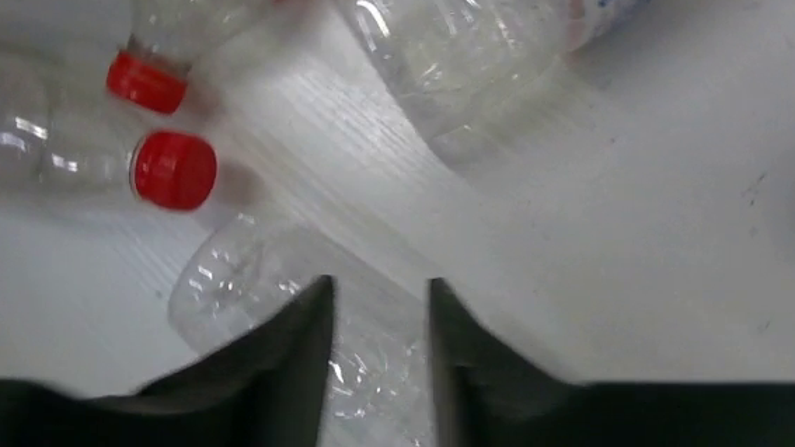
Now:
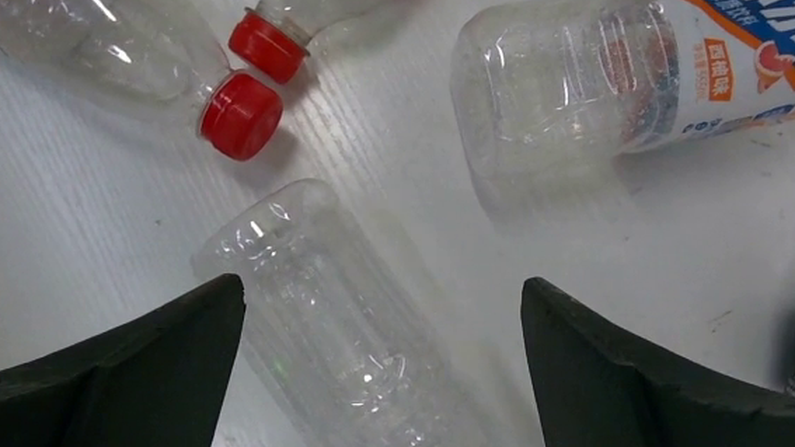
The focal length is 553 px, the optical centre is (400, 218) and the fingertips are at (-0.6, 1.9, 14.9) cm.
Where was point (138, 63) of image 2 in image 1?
[81, 163]
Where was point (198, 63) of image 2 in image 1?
[125, 141]
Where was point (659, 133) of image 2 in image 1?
[577, 19]
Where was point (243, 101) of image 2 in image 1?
[161, 158]
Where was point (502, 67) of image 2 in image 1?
[380, 25]
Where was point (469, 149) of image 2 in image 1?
[410, 112]
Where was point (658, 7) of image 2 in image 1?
out of view
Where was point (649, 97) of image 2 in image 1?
out of view
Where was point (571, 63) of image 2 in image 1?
out of view
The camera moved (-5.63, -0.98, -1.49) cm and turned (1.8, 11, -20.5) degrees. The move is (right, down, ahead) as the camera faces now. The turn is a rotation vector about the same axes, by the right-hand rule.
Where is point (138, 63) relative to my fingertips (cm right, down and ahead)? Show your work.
Match in image 1: (81, 163)
Lens distortion: small
Without the rotation = (81, 163) rotated by (-1.8, -11, 20.5) degrees = (-31, 31)
Shift in x = -31 - 138 = -169 px
Pixels from centre = -31 - 400 = -431 px
Depth = (focal length · move right - pixels from centre · move ahead) / shift = (553 · (-5.63) - (-431) · (-1.49)) / (-169) = (-3113.39 - 642.19) / (-169) = -3755.58 / (-169) = 22.2 cm
Right of the camera ≈ -10.7 cm
Down from the camera ≈ -6.3 cm
From the fingertips = (right, down, depth) - fingertips = (-10.7, -6.3, 22.2) - (-0.6, 1.9, 14.9) = (-10.1, -8.2, 7.3) cm
Would the fingertips close on that exact spot? no
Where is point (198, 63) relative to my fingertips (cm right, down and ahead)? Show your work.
Match in image 1: (125, 141)
Lens distortion: small
Without the rotation = (125, 141) rotated by (-1.8, -11, 20.5) degrees = (31, 29)
Shift in x = 31 - 198 = -167 px
Pixels from centre = 31 - 400 = -369 px
Depth = (focal length · move right - pixels from centre · move ahead) / shift = (553 · (-5.63) - (-369) · (-1.49)) / (-167) = (-3113.39 - 549.81) / (-167) = -3663.2 / (-167) = 21.9 cm
Right of the camera = (x - centre x) · depth / focal length = (198 - 400) · 21.9 / 553 = -8.0 cm
Down from the camera = (y - centre y) · depth / focal length = (63 - 218) · 21.9 / 553 = -6.1 cm
From the fingertips = (right, down, depth) - fingertips = (-8.0, -6.1, 21.9) - (-0.6, 1.9, 14.9) = (-7.4, -8.0, 7.0) cm
Would the fingertips close on that exact spot? no
